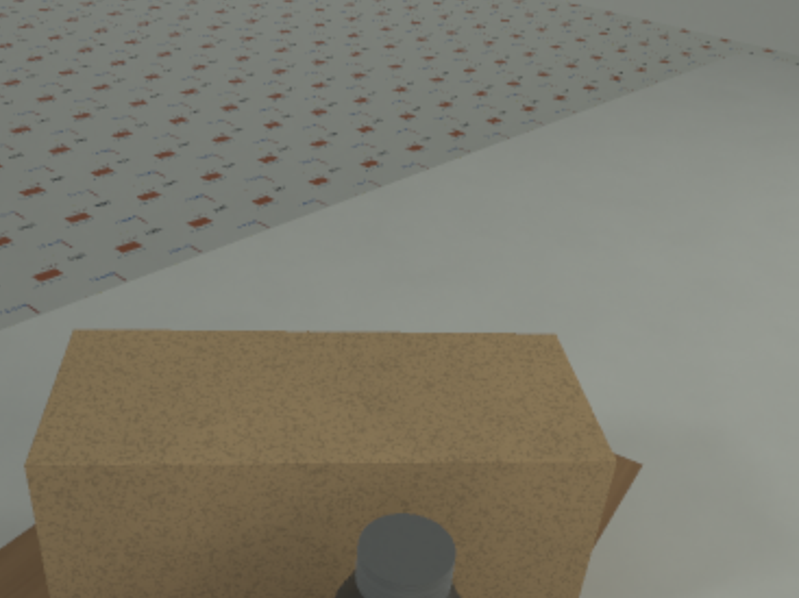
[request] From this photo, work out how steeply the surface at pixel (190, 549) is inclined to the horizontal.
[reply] ~90°
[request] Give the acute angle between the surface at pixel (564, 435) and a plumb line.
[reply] ~90°
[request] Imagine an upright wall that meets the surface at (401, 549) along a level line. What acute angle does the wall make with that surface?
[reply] ~90°
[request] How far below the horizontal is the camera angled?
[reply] ~30°
